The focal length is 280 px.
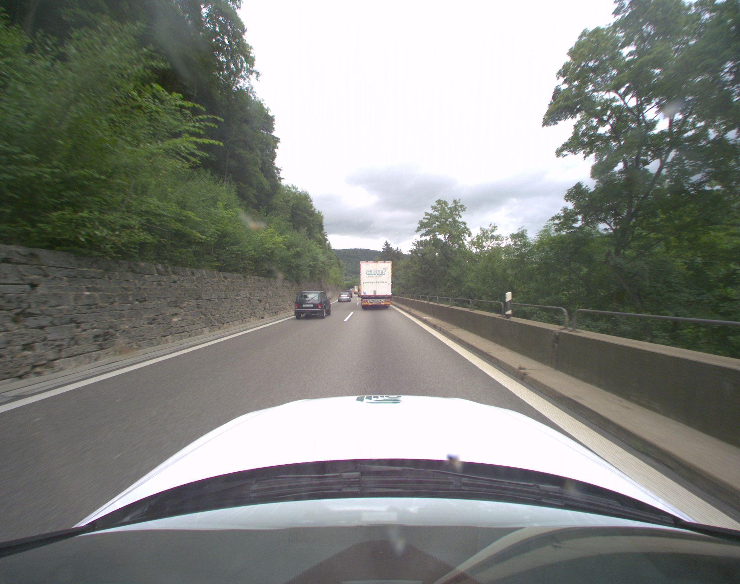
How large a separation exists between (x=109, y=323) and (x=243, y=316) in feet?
21.5

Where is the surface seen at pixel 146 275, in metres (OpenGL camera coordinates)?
(-6.63, 0.42, -8.02)

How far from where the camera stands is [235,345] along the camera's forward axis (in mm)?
8109

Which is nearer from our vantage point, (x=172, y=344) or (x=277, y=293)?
(x=172, y=344)

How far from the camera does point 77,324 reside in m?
5.88

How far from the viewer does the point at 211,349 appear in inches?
302

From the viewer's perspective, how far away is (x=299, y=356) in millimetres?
6612

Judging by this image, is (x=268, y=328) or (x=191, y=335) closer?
(x=191, y=335)

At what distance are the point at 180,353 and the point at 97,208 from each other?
380 cm

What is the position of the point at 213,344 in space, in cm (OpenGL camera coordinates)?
(-494, -165, -844)

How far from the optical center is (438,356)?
6553 millimetres

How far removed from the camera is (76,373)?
5.36 meters

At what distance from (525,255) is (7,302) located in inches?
708

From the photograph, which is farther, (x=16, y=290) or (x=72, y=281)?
(x=72, y=281)

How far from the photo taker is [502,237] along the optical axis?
36.7 metres

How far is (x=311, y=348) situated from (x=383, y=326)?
16.3 ft

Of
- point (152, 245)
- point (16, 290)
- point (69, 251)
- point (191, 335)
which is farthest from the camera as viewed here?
point (191, 335)

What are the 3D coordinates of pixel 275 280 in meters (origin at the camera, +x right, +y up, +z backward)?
(-6.83, 0.64, -18.88)

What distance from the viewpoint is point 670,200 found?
31.1 feet

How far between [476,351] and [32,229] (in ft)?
33.5

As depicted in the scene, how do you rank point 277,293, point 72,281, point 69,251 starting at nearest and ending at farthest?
point 72,281
point 69,251
point 277,293

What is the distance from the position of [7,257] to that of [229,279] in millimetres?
7720

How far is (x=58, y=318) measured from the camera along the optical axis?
556 cm
